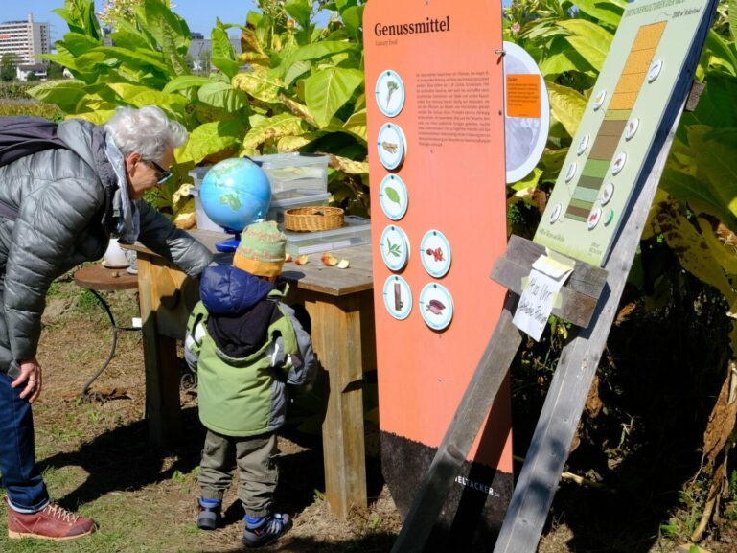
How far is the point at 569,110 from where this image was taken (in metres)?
3.23

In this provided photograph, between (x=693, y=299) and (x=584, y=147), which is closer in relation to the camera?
(x=584, y=147)

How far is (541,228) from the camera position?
8.69ft

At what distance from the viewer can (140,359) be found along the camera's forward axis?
20.0 feet

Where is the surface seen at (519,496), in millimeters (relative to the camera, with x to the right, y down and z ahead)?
(376, 549, 2386)

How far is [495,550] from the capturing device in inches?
96.9

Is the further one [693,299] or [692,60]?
[693,299]

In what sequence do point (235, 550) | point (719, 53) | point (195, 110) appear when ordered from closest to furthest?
point (719, 53)
point (235, 550)
point (195, 110)

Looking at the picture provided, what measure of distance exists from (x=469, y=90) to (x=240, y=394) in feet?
4.56

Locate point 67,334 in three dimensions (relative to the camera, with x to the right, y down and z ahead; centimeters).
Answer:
(-216, 41, 675)

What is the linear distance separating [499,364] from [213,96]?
109 inches

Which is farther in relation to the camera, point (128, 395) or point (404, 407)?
point (128, 395)

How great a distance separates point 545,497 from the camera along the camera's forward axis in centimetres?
235

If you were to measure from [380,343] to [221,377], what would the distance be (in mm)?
598

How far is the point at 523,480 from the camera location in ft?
7.82

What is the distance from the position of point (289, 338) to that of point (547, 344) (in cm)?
144

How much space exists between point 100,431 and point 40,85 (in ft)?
7.58

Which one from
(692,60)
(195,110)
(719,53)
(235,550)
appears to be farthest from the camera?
(195,110)

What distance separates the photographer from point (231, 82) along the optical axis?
510 cm

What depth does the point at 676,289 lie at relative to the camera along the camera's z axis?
12.2ft

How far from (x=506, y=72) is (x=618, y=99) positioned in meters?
0.46

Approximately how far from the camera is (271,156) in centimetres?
442

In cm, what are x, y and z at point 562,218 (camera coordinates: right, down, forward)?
(51, -15, 255)
